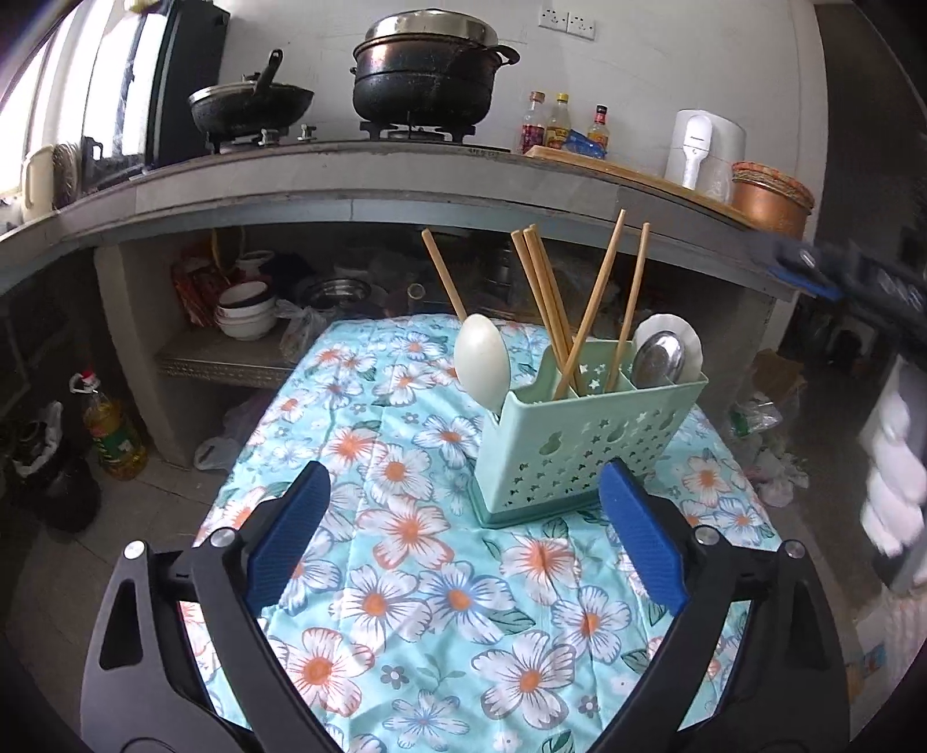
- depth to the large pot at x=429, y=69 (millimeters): 437
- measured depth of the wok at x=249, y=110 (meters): 0.479
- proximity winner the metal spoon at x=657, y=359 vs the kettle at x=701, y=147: metal spoon
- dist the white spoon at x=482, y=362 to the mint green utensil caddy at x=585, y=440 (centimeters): 9.9
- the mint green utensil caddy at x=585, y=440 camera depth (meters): 0.245
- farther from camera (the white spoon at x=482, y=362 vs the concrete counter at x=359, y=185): concrete counter
